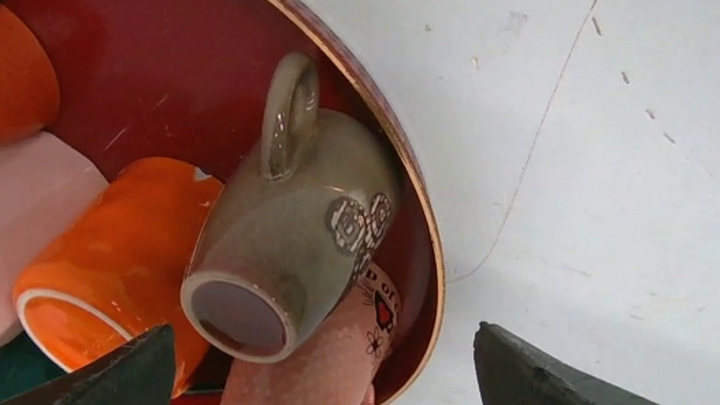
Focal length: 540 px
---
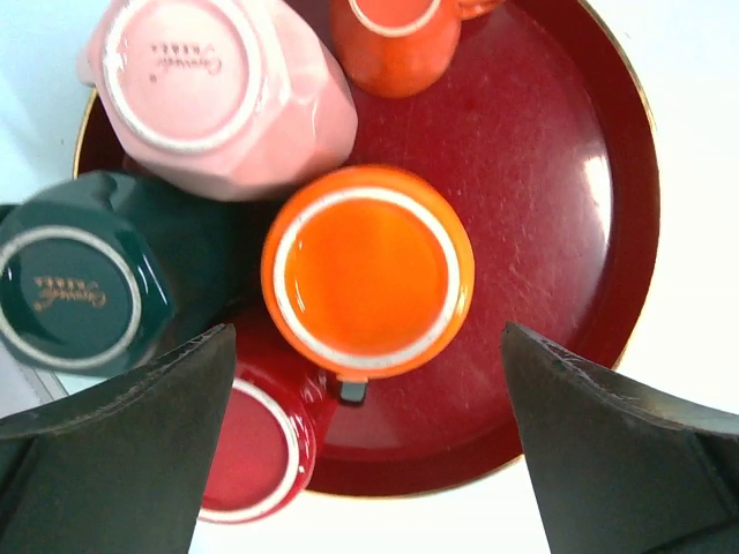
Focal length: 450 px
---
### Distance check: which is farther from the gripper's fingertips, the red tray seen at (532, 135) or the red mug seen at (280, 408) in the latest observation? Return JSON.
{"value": "red tray"}

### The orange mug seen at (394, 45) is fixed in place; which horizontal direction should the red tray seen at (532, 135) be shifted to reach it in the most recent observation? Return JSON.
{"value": "left"}

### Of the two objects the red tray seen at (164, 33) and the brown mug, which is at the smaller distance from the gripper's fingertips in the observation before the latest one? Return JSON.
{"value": "brown mug"}

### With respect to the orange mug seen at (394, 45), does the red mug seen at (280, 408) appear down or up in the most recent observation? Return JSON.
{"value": "down"}

